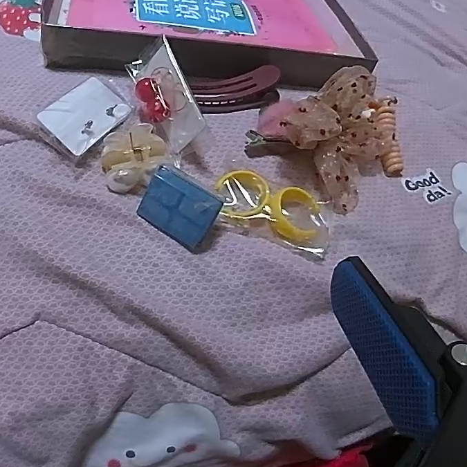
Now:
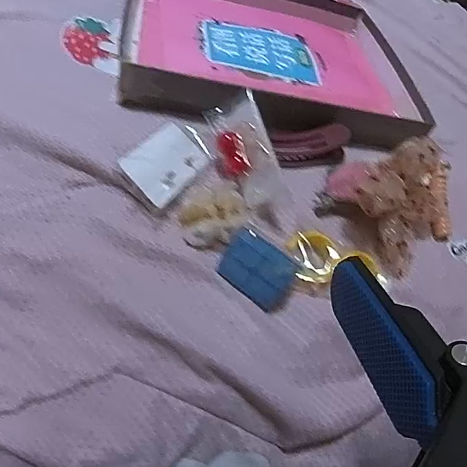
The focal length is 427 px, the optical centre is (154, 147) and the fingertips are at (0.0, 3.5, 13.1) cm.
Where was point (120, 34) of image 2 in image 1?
[44, 2]
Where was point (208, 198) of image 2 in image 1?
[126, 142]
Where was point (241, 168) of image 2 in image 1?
[162, 112]
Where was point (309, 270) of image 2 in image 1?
[239, 208]
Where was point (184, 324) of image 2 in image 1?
[105, 268]
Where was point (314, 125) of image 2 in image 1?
[245, 70]
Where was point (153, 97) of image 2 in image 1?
[77, 56]
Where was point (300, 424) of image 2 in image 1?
[239, 370]
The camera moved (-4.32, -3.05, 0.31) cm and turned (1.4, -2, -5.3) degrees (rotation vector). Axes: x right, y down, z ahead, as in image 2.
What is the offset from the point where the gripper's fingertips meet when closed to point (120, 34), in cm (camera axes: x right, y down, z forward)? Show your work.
Match in image 1: (44, 2)
Lens distortion: too large to triangulate
Depth by eye ≈ 34.7 cm
Right of the camera ≈ -2.8 cm
Down from the camera ≈ -9.4 cm
Offset = (right, down, depth) - fingertips = (-2.8, -9.4, 34.7) - (0.0, 3.5, 13.1) = (-2.8, -12.9, 21.6) cm
Between the fingers? no
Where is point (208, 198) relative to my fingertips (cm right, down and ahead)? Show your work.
Match in image 1: (126, 142)
Lens distortion: small
With the camera's turn undone = (126, 142) rotated by (-1.4, 2, 5.3) degrees = (141, 151)
Parallax in x = 141 - 208 = -67 px
Pixels from centre = 141 - 154 = -13 px
Depth = (focal length · move right - pixels from centre · move ahead) / parallax = (427 · (-4.32) - (-13) · 0.31) / (-67) = (-1844.64 - (-4.03)) / (-67) = -1840.61 / (-67) = 27.5 cm
Right of the camera = (x - centre x) · depth / focal length = (208 - 154) · 27.5 / 427 = 3.5 cm
Down from the camera = (y - centre y) · depth / focal length = (198 - 147) · 27.5 / 427 = 3.3 cm
Offset = (right, down, depth) - fingertips = (3.5, 3.3, 27.5) - (0.0, 3.5, 13.1) = (3.5, -0.2, 14.4) cm
Between the fingers? no
